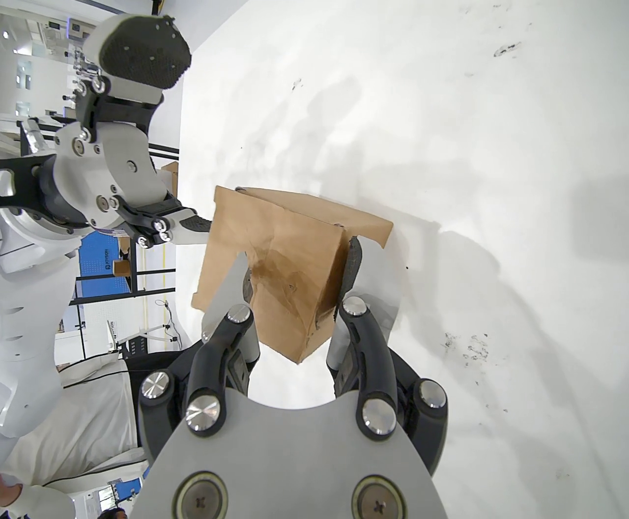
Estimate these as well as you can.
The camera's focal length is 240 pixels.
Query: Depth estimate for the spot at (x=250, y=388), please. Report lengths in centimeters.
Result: 33.4
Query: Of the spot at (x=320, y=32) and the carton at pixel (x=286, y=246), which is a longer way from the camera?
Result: spot at (x=320, y=32)
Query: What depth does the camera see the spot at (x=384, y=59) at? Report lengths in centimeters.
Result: 16.2
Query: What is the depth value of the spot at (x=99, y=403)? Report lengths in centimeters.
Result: 77.8
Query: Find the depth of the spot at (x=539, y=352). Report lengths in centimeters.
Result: 11.0
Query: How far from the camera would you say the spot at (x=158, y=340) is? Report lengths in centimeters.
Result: 246.8
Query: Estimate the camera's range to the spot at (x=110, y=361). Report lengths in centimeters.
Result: 92.1
